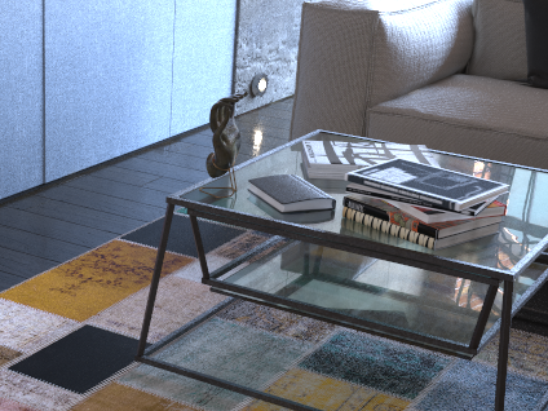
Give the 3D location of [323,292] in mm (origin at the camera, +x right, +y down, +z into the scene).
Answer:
(111, 196, 2588)

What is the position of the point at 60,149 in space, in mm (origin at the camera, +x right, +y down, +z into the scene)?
(-726, -192, 3883)

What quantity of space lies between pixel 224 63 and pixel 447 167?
2.10 metres

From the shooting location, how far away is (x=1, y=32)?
3509 millimetres

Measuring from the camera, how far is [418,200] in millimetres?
2307

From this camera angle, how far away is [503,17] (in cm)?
414

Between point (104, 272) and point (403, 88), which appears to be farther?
point (403, 88)

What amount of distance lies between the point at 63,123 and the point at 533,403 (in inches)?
77.7

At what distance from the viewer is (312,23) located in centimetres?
368

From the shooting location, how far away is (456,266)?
7.25 ft

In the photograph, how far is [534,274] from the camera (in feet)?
9.17

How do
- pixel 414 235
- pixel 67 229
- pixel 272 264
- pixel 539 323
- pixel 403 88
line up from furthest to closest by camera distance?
pixel 403 88 → pixel 67 229 → pixel 539 323 → pixel 272 264 → pixel 414 235

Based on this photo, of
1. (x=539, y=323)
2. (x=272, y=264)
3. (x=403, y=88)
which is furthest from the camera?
(x=403, y=88)

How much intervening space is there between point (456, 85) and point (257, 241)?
92 cm

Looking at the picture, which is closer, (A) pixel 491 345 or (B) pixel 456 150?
(A) pixel 491 345

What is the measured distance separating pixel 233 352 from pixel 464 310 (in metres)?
0.54

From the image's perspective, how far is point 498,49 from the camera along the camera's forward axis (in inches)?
163

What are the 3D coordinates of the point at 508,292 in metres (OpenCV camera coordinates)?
(0.43, 0.16, 2.18)

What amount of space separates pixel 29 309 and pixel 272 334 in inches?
24.2

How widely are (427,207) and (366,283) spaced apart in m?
0.41

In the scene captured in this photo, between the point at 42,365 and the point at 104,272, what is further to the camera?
the point at 104,272

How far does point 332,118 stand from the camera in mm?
3711

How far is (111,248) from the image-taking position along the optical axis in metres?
3.30
